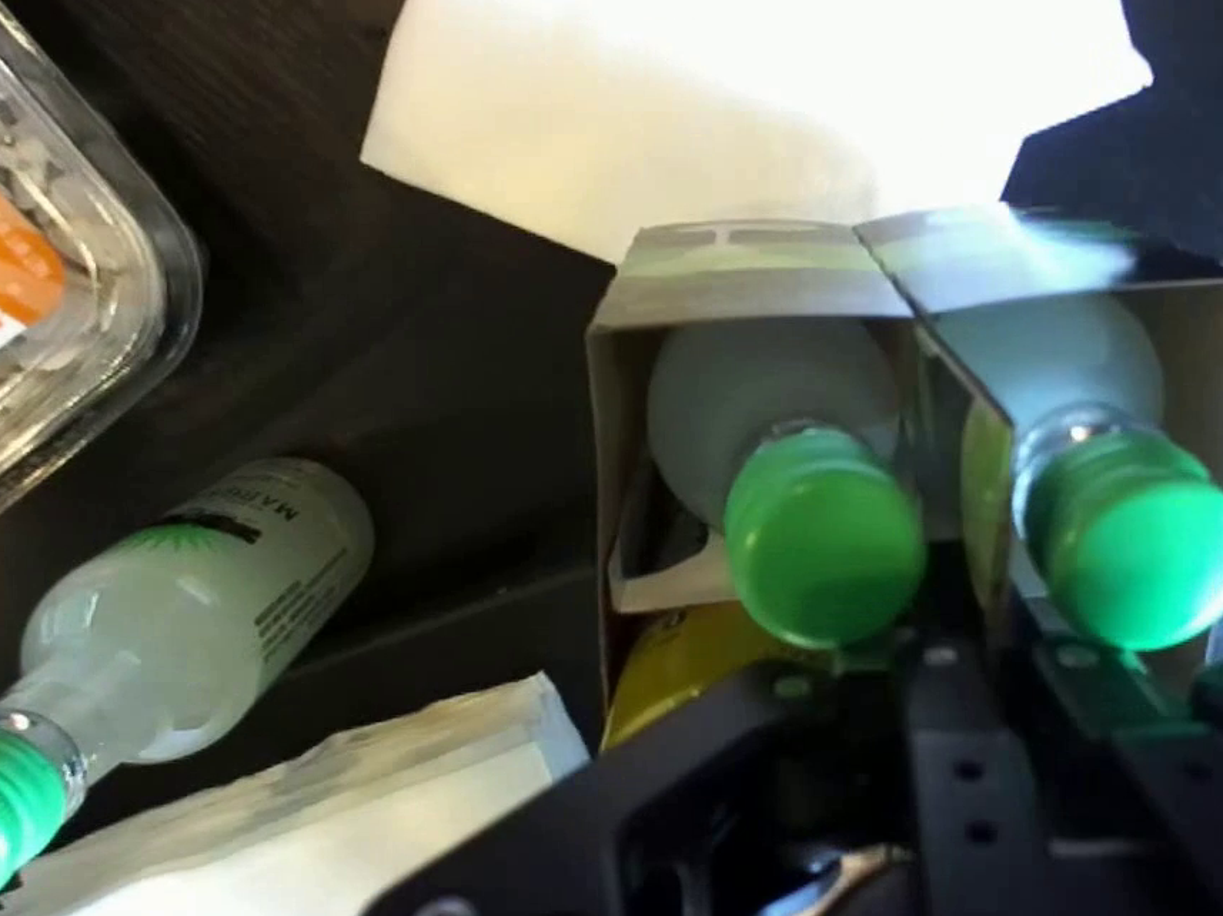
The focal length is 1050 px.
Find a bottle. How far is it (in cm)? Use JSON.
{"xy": [177, 621], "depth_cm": 22.3}
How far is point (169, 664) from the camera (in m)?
0.217
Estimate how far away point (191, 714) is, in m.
0.220
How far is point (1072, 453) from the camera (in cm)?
13.6
